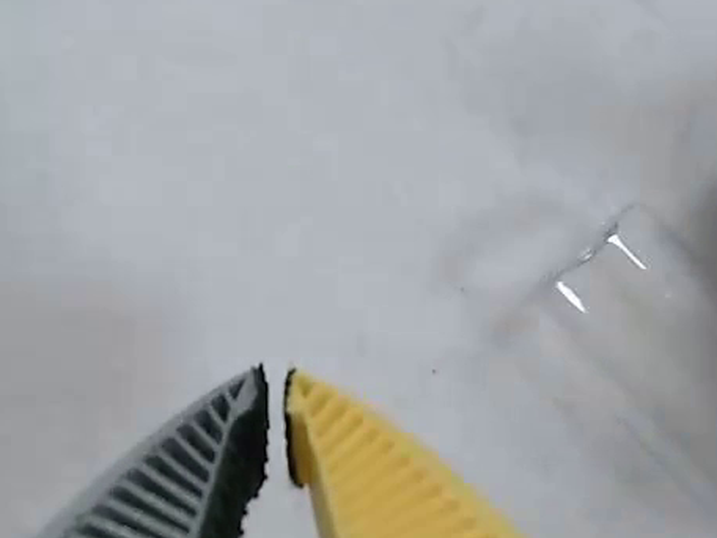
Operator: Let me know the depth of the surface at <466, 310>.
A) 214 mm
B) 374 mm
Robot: A
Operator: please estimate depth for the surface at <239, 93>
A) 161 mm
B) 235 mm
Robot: B
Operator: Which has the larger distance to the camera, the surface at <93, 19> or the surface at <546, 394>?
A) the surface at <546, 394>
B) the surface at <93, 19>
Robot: B
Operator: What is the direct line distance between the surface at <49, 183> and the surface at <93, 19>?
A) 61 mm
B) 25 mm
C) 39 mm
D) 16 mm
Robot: A
